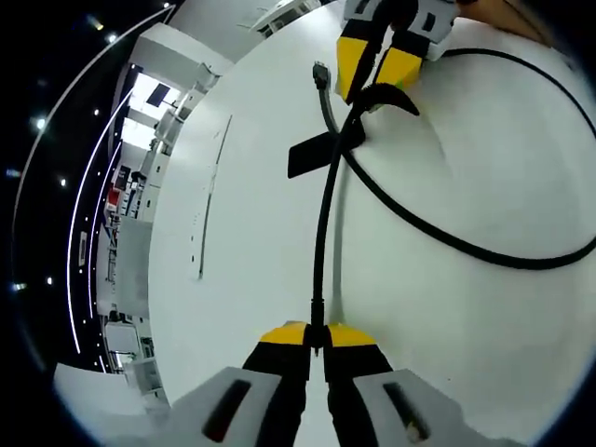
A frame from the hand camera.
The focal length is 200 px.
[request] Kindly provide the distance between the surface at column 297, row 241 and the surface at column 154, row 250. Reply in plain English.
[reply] Estimated: 64.4 cm.
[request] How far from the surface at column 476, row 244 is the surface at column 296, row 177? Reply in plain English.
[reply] Best guess: 13.9 cm.
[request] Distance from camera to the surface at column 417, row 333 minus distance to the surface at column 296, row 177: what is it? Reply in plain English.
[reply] Estimated -7.3 cm.
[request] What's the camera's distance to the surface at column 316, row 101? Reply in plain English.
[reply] 16.9 cm or so.
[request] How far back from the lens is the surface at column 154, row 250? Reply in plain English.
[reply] Roughly 50.3 cm from the viewpoint.
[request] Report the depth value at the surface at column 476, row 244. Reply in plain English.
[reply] It's 7.7 cm away.
